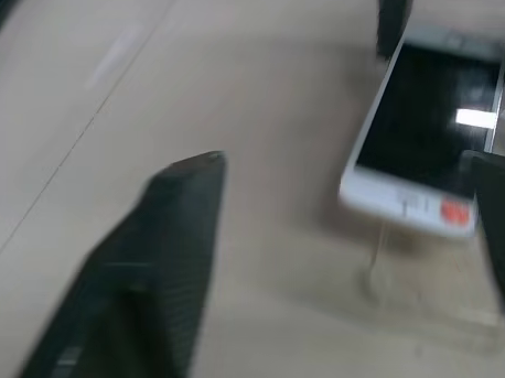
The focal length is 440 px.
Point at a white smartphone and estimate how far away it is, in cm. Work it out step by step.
Position in the image: (433, 110)
Endpoints: (370, 112), (491, 145)
Apparent size = √((491 - 370)² + (145 - 112)²) = 125 px
True size ≈ 5.6 cm
Distance from the camera = focal length × true size / apparent size = 440 × 5.6 / 125 = 19.7 cm
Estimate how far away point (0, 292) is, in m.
0.192
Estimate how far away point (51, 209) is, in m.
0.219
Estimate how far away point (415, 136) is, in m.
0.197
